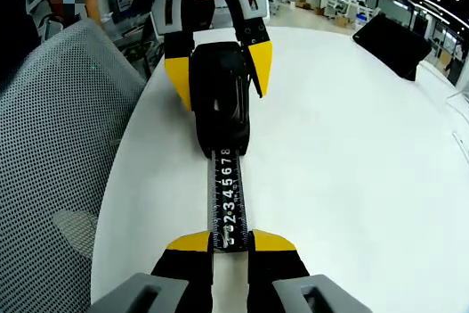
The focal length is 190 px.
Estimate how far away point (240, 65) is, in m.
0.14
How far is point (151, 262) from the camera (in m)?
0.11
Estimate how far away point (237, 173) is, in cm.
15.1
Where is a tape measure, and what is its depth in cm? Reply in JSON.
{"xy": [228, 205], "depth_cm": 13.0}
